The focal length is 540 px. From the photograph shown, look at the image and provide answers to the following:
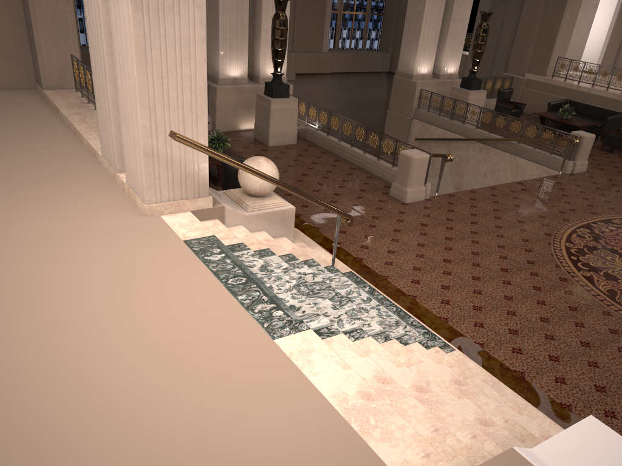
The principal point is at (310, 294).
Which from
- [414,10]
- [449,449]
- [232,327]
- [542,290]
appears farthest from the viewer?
[414,10]

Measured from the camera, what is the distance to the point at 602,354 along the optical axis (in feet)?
19.1

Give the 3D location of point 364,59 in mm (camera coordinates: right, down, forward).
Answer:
(2106, -9305, 21203)

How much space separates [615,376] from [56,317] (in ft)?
17.3

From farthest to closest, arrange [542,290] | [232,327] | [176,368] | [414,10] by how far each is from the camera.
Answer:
[414,10], [542,290], [232,327], [176,368]

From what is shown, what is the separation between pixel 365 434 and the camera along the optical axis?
3.19 metres

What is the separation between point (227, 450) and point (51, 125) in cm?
710

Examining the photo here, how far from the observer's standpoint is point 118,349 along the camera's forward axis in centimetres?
367

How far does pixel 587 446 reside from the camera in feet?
11.4

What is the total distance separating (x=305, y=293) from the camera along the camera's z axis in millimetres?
5035

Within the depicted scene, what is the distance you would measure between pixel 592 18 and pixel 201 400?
23.4 m

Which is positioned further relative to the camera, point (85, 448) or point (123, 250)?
point (123, 250)

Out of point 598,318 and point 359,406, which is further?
point 598,318

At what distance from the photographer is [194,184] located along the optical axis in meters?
5.71

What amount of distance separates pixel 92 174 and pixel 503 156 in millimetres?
9799

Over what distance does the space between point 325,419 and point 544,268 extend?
544cm

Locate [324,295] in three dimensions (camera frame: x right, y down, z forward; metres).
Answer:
(0.13, 0.01, 5.27)

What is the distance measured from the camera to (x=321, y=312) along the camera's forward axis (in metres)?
4.77

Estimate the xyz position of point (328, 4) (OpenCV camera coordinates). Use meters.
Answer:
(0.66, -10.65, 19.65)

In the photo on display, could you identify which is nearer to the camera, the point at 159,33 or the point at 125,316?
the point at 125,316

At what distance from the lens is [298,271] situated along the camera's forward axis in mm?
5641

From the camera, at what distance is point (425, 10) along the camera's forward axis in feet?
45.7

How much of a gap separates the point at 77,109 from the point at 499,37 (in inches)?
576
